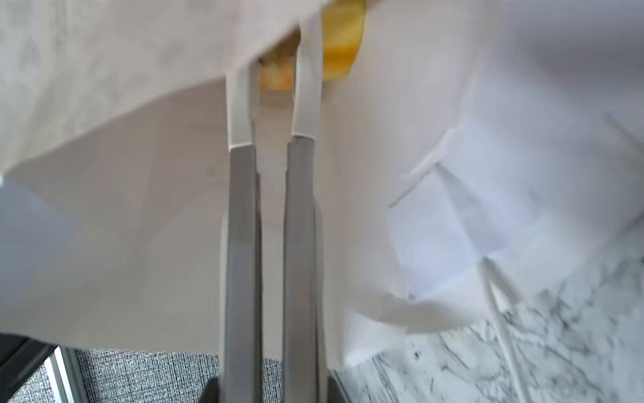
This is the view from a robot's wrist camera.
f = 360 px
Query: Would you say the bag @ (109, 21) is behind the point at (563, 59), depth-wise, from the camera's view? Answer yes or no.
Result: No.
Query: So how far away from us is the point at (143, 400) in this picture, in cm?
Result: About 59 cm from the camera.
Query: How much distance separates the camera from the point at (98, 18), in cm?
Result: 8 cm.
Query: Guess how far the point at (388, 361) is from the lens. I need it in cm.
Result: The point at (388, 361) sits about 26 cm away.
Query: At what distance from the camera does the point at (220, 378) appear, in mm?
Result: Its depth is about 71 mm.
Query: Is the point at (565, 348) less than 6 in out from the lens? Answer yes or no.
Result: Yes.
